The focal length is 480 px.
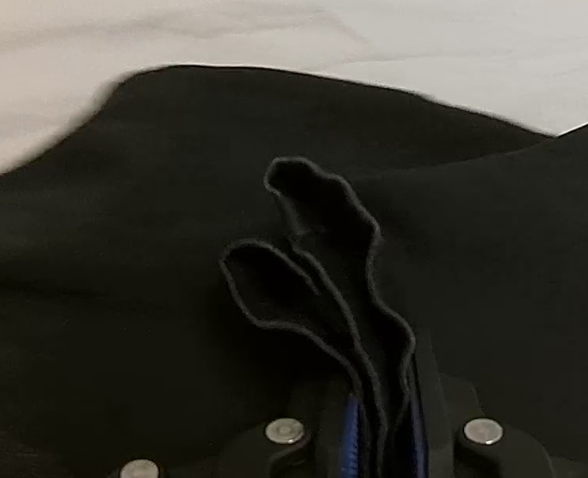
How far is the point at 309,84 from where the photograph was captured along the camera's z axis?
0.549 feet

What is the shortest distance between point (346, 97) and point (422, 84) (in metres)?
0.041

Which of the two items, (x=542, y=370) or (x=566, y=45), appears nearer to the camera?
(x=542, y=370)

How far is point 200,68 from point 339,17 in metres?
0.066

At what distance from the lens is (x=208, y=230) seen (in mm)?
142

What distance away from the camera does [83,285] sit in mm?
129

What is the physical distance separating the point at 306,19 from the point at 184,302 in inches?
4.76

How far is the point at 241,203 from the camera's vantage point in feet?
0.483

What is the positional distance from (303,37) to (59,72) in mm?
94

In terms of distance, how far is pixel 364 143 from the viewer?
16.9cm

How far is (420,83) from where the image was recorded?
18.9 cm

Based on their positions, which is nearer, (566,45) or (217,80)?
(217,80)

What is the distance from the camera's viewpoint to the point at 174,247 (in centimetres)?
13.9

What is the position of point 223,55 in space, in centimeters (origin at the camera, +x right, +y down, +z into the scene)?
(-2.7, -6.6, 16.5)

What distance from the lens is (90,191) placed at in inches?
5.56

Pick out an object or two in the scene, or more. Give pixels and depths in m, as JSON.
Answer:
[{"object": "black pants", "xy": [536, 299], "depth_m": 0.170}]

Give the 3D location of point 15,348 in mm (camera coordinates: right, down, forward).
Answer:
(-82, 32, 120)

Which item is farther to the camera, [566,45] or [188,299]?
[566,45]
